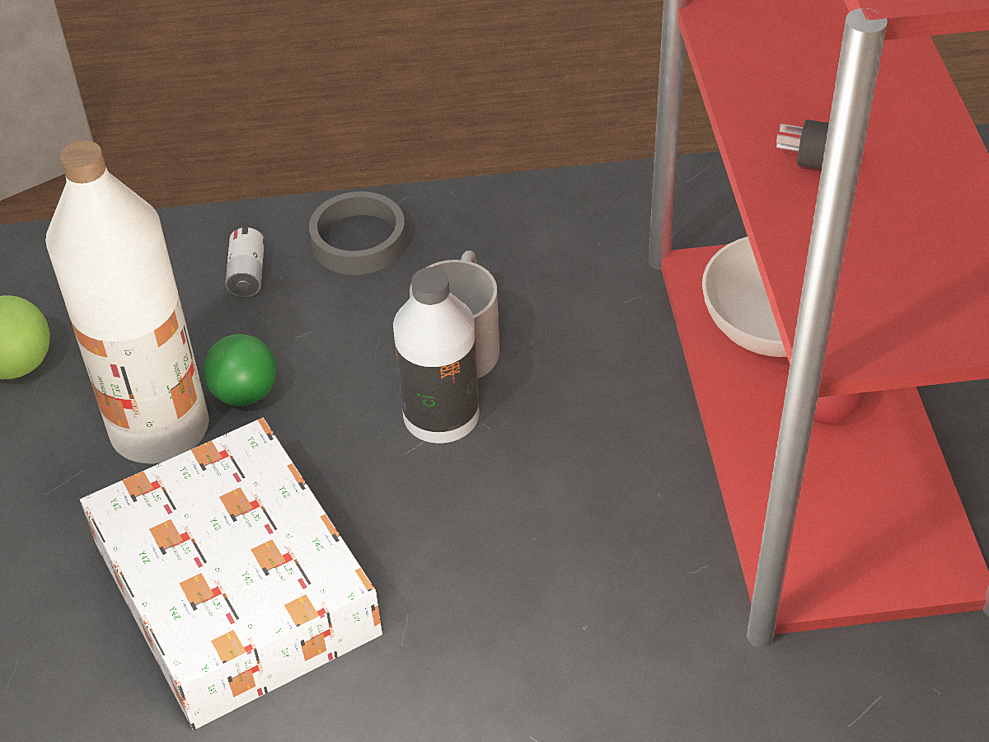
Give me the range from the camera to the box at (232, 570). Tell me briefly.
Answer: Approximately 1.23 m.
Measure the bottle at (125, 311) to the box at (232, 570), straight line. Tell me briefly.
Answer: Looks like 0.22 m.
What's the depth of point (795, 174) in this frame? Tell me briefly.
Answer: Estimated at 1.17 m.
